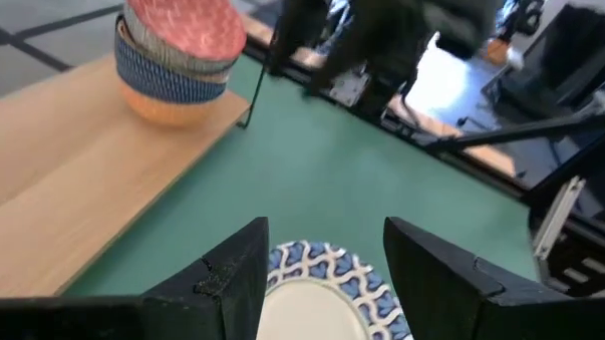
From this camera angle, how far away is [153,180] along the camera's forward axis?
34.3 centimetres

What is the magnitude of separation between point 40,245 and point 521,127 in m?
0.708

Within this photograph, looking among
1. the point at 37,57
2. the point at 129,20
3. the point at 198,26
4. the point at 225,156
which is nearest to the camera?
the point at 129,20

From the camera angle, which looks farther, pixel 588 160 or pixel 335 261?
pixel 588 160

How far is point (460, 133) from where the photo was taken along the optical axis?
684 millimetres

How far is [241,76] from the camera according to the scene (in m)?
0.619

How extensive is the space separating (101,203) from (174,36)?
0.177 meters

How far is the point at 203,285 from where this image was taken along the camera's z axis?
61 millimetres

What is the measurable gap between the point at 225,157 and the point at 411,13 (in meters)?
0.335

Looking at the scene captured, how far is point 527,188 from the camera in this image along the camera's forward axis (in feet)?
2.225

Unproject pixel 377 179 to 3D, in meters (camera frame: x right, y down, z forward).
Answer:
(0.128, 0.016, 0.556)

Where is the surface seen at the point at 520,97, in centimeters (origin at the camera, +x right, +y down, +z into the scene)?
(172.7, -57.3, 258.7)

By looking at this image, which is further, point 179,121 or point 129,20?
point 179,121

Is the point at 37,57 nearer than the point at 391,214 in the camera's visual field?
No

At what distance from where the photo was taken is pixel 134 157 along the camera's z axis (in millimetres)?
352

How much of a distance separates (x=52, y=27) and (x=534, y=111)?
3327 millimetres

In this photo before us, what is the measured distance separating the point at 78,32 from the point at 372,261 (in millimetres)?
2302

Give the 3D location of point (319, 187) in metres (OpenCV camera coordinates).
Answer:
(0.026, 0.026, 0.495)

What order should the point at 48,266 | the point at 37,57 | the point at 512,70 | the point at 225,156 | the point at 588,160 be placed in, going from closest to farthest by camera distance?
1. the point at 48,266
2. the point at 225,156
3. the point at 588,160
4. the point at 37,57
5. the point at 512,70

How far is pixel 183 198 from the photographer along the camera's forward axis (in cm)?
39.5

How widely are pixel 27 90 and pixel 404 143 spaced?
0.605 metres

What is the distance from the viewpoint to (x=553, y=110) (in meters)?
2.600

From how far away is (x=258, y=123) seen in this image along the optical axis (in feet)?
1.803
